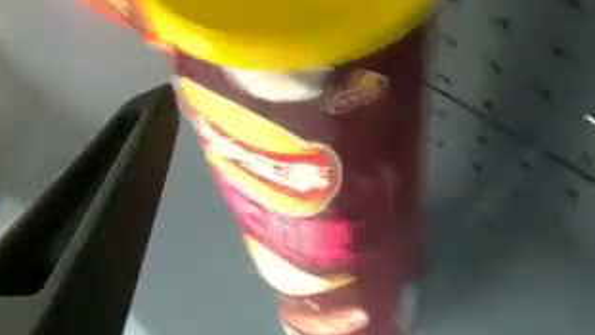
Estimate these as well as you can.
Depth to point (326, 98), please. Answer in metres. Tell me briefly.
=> Point (326, 98) is at a depth of 0.154 m.
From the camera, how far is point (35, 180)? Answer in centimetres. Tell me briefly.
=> Seen from the camera, point (35, 180) lies at a depth of 38.0 cm.
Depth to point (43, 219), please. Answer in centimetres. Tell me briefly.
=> Point (43, 219) lies at roughly 9.2 cm from the camera.
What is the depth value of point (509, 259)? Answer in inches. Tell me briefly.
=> From where the picture was taken, point (509, 259) is about 12.7 in away.
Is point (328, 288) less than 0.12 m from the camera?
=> no
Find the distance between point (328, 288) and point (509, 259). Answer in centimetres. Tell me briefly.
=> The distance of point (328, 288) from point (509, 259) is about 13.7 cm.
